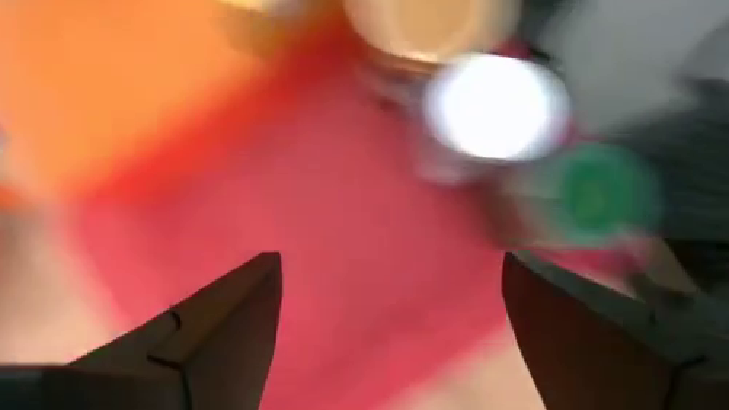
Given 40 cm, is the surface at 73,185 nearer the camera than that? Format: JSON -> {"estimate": true}
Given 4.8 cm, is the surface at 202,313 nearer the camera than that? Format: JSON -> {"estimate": false}
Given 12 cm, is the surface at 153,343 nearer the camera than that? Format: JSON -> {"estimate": true}
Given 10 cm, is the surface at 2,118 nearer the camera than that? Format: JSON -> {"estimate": false}
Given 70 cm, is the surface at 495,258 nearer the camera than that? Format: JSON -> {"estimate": true}
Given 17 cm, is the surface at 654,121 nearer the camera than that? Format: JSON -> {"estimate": false}
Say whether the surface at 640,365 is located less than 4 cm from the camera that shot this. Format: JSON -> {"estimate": false}
